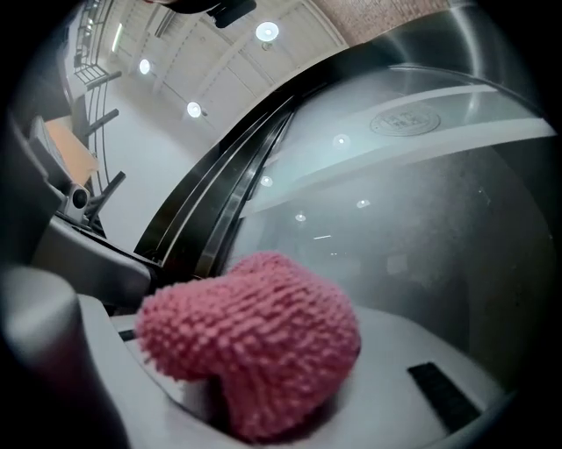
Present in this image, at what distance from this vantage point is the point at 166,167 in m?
3.144

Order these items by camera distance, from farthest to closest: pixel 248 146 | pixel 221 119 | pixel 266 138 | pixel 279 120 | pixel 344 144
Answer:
1. pixel 221 119
2. pixel 279 120
3. pixel 266 138
4. pixel 248 146
5. pixel 344 144

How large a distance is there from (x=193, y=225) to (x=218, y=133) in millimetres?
5648

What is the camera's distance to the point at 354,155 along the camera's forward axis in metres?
0.169

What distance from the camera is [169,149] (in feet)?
10.494

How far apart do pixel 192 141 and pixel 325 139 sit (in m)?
5.658

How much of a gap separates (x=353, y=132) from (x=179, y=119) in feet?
20.370

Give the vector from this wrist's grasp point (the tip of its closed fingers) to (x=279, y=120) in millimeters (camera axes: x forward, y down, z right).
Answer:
(383, -503, 0)

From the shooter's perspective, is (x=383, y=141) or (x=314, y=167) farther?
(x=314, y=167)

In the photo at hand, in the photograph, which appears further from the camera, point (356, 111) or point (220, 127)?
point (220, 127)

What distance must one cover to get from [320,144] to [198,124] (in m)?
6.006

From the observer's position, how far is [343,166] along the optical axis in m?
0.172

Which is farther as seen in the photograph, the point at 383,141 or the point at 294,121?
the point at 294,121

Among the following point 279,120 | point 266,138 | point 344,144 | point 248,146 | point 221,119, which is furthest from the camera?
point 221,119

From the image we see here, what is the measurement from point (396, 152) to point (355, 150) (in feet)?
0.207

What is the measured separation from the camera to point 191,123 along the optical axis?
3.754m

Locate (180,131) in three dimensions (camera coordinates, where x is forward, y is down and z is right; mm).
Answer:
(3468, -3324, -3598)

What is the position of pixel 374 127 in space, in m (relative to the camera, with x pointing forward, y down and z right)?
(0.172, -0.168, 0.163)

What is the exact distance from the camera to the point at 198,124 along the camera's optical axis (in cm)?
385.7

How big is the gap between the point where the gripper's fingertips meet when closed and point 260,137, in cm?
40.2

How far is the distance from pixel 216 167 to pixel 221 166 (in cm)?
2.5

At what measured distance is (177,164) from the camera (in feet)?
11.266

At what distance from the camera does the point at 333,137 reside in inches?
9.25

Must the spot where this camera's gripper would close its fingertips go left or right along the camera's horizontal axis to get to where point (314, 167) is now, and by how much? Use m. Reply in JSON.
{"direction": "right", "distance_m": 0.065}

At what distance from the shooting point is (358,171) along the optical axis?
151 millimetres

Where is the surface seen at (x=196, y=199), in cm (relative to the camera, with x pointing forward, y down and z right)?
(38.5, -8.0, -27.6)
